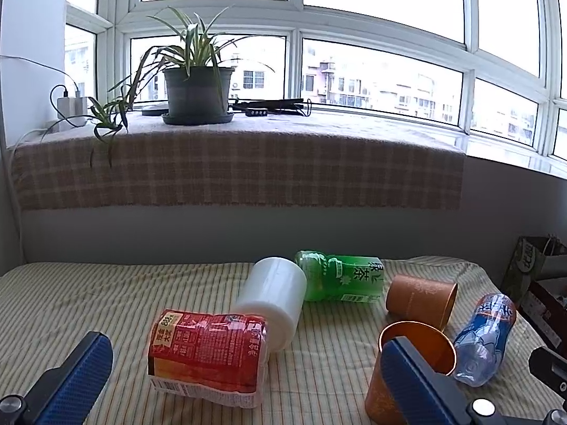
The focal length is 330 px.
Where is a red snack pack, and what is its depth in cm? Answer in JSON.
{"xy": [208, 357], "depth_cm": 24.2}
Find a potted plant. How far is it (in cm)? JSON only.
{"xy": [194, 89], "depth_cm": 56.0}
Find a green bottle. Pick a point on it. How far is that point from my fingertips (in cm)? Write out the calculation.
Where the fingertips would meet: at (243, 331), depth: about 13.1 cm
Green bottle: at (340, 276), depth: about 39.2 cm
Forward = object depth - fingertip depth = 39.2 - 13.1 = 26.1 cm
Right of the fingertips: about 12.0 cm
Down from the fingertips: about 0.3 cm
Total distance = sqrt(forward^2 + right^2 + down^2) = sqrt(26.1^2 + 12.0^2 + 0.3^2) = 28.7 cm
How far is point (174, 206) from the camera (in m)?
0.563
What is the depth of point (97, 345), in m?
0.095
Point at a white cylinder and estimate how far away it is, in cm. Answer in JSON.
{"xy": [273, 298], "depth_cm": 31.7}
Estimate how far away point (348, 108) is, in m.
1.210
